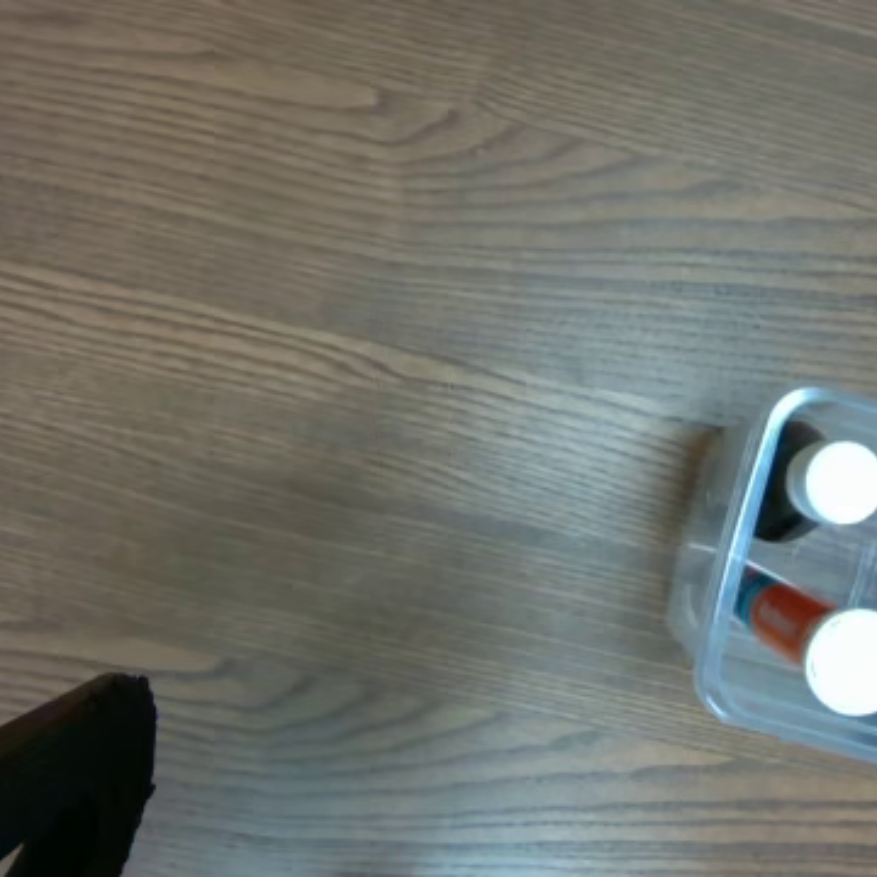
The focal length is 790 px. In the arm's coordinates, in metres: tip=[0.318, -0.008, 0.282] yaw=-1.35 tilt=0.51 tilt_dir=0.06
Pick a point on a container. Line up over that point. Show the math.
Container: pixel (848, 561)
Going straight down, the gripper lands at: (470, 535)
Error right in the image ≈ 0.190 m
Error up in the image ≈ -0.012 m
Image right, in the arm's axes = (cos(yaw), sin(yaw)) = (cos(-1.35), sin(-1.35)) = (0.219, -0.976)
Image up, in the arm's axes = (-sin(yaw), cos(yaw)) = (0.976, 0.219)
Move = error right × image right + error up × image up = 0.190 × (0.219, -0.976) + (-0.012) × (0.976, 0.219) = (0.030, -0.188) m
New position = tip + move = (0.318, -0.008) + (0.030, -0.188) = (0.348, -0.196) m
Distance to move = √(0.030² + (-0.188)²) = 0.190 m
Already lined up (within 0.02 m)? 0.190 ≥ 0.02, so no
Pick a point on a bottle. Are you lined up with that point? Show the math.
Bottle: pixel (827, 483)
Going straight down, the gripper lands at: (470, 535)
Error right in the image ≈ 0.122 m
Error up in the image ≈ 0.028 m
Image right, in the arm's axes = (cos(yaw), sin(yaw)) = (cos(-1.35), sin(-1.35)) = (0.219, -0.976)
Image up, in the arm's axes = (-sin(yaw), cos(yaw)) = (0.976, 0.219)
Move = error right × image right + error up × image up = 0.122 × (0.219, -0.976) + 0.028 × (0.976, 0.219) = (0.054, -0.113) m
New position = tip + move = (0.318, -0.008) + (0.054, -0.113) = (0.372, -0.121) m
Distance to move = √(0.054² + (-0.113)²) = 0.125 m
Lined up (within 0.02 m)? 0.125 ≥ 0.02, so no
